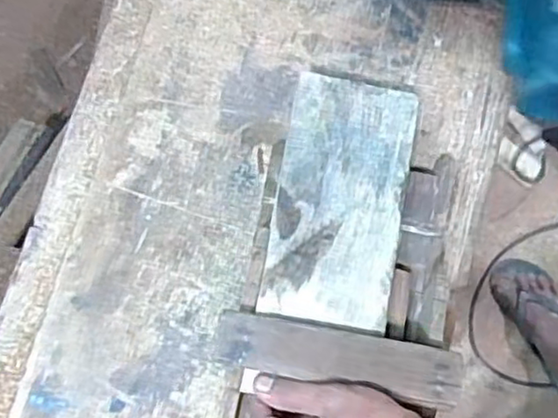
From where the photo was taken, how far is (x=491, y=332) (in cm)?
124.9

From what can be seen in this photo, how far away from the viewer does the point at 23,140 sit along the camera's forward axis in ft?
4.144

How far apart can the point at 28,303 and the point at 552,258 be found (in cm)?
100.8

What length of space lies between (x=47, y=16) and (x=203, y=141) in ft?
3.758

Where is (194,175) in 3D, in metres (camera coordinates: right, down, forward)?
(-0.081, -0.033, 0.643)

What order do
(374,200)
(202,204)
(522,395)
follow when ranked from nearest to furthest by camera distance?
(374,200)
(202,204)
(522,395)

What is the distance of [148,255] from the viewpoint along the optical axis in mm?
630

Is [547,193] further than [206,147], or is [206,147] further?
[547,193]

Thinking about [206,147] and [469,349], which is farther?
[469,349]

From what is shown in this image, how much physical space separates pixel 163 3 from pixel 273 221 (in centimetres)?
28.0

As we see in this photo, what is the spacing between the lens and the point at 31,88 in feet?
5.093

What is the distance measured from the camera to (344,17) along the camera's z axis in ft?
2.226

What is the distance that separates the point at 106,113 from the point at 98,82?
1.46 inches

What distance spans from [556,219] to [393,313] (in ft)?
2.873

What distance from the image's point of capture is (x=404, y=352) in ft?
1.702

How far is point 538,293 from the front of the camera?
1250 millimetres

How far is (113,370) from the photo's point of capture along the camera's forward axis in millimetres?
609

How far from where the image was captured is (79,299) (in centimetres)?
62.0

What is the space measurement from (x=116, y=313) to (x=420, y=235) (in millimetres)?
288

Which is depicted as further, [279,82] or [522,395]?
[522,395]

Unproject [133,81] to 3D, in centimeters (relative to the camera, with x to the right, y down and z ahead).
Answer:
(-14.5, -12.7, 66.2)

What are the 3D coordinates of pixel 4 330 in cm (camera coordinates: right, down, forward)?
(-25.6, 11.4, 63.1)

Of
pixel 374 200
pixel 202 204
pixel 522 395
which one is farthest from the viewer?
pixel 522 395
